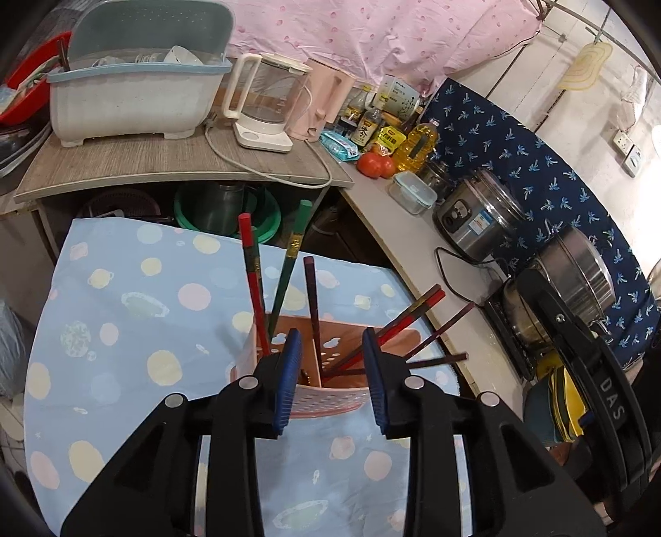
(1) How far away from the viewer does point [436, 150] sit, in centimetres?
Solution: 105.6 centimetres
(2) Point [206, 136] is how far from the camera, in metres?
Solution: 0.475 metres
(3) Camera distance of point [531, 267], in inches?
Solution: 21.0 inches
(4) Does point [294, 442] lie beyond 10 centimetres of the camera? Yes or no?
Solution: yes
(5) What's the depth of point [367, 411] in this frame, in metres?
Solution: 0.337 metres
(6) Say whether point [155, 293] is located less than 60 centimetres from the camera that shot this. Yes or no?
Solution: yes
